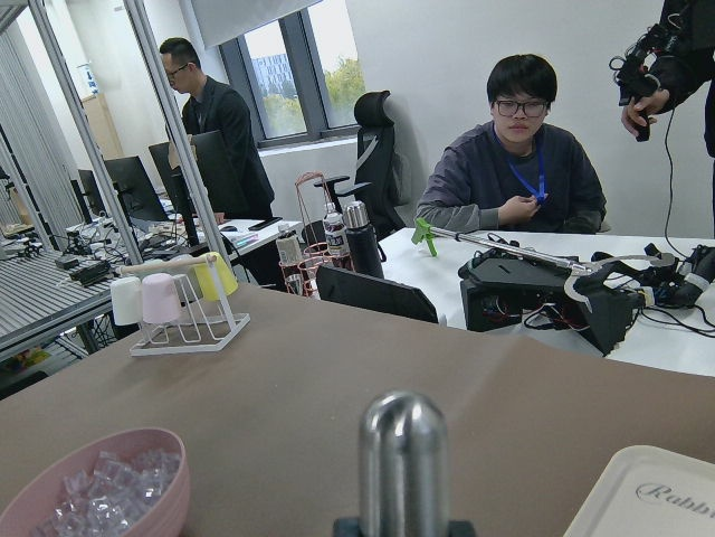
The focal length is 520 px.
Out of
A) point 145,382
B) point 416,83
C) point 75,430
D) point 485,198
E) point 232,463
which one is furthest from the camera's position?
point 416,83

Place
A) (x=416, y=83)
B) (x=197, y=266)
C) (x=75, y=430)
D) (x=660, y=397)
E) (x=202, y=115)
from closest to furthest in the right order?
(x=660, y=397) → (x=75, y=430) → (x=197, y=266) → (x=202, y=115) → (x=416, y=83)

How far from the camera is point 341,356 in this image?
0.881 metres

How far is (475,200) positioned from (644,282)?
29.09 inches

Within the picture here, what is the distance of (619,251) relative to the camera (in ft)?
4.076

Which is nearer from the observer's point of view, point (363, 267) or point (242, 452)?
point (242, 452)

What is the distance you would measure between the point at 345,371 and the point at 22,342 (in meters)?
1.248

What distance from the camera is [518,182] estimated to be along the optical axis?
5.405 ft

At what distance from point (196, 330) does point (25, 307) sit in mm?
1034

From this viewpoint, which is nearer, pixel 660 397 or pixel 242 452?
pixel 660 397

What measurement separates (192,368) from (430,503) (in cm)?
91.5

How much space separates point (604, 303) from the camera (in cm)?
84.2

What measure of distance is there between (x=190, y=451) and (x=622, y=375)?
0.594 m

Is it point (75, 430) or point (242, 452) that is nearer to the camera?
point (242, 452)

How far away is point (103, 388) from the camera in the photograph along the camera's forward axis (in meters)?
0.987

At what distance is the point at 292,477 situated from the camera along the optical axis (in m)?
0.634

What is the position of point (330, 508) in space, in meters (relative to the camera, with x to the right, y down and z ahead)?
(-0.032, 0.267, 0.572)

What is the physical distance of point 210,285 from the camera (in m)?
1.044

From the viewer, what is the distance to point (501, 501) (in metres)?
0.526

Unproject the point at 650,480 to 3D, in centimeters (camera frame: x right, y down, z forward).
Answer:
(28.5, 20.9, 50.3)

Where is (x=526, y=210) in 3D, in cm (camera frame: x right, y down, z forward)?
(50.5, -16.8, 155.5)

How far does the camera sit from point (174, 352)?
3.463 ft

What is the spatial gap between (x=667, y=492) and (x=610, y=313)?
0.415 m
